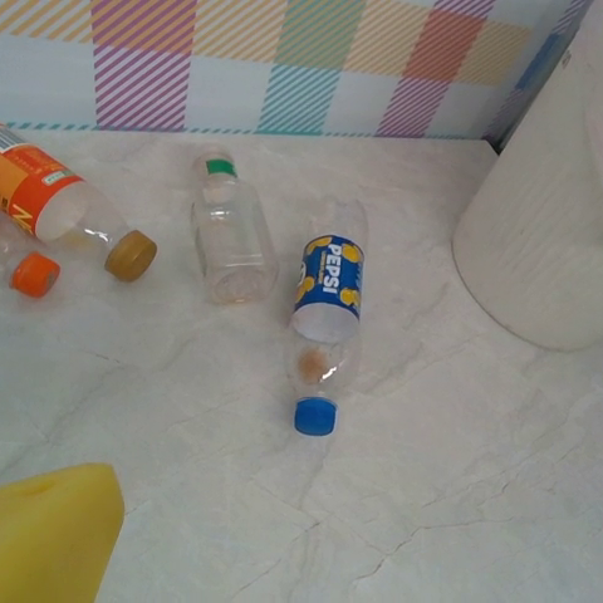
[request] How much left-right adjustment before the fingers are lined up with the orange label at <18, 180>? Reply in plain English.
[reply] I'd say 0.254 m left.
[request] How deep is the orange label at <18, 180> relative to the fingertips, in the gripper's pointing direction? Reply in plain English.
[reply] Around 0.295 m forward.
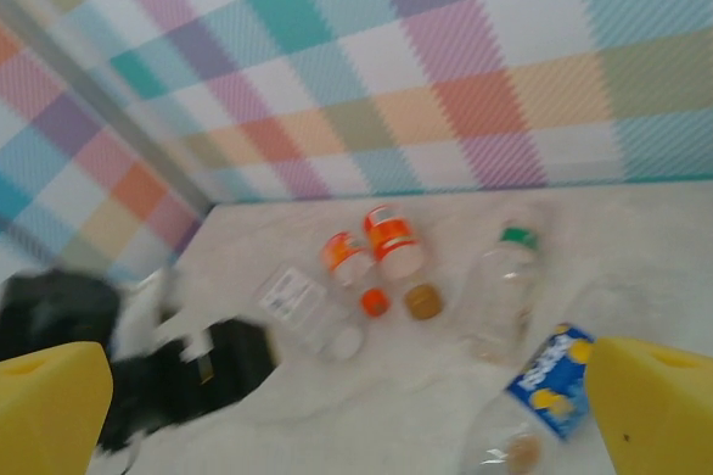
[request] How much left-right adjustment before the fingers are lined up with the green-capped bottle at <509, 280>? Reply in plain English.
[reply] I'd say 0.166 m right.
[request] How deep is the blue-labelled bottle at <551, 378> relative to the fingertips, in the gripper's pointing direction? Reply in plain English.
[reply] Around 0.200 m forward.
